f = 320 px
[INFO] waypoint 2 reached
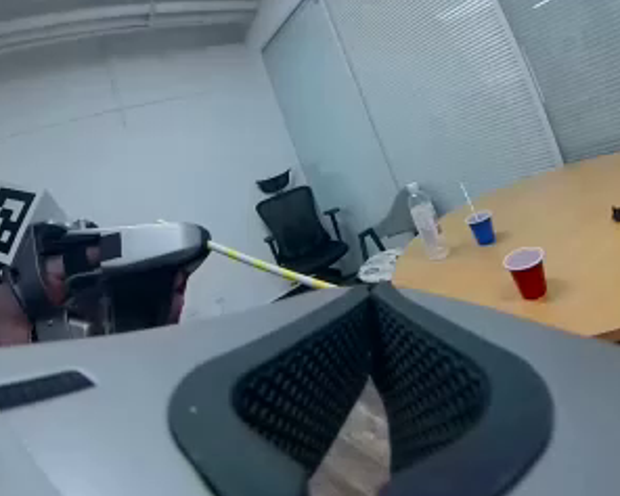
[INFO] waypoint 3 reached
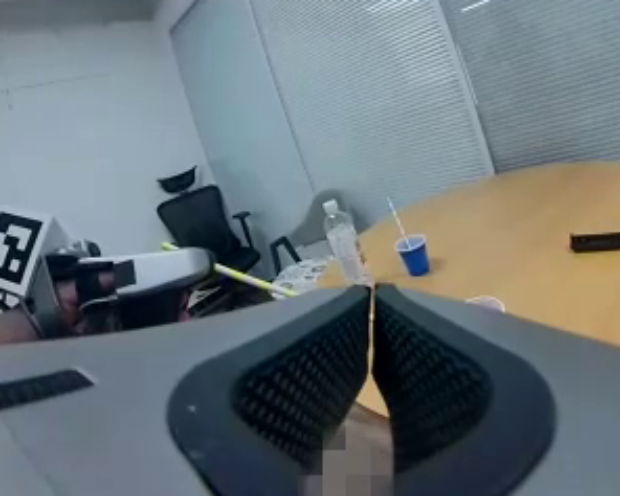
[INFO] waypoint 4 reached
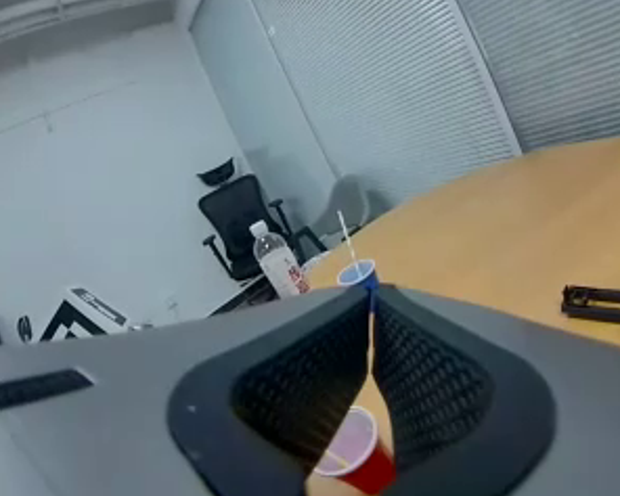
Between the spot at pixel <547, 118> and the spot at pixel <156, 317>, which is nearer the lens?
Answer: spot at pixel <547, 118>
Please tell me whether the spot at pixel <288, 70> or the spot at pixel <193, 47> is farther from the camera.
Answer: spot at pixel <193, 47>
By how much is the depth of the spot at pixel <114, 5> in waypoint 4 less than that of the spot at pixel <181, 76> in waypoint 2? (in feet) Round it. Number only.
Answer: 2
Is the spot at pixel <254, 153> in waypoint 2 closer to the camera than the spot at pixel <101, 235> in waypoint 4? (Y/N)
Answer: N
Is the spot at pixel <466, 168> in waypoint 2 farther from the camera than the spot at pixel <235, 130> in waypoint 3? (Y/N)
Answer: N
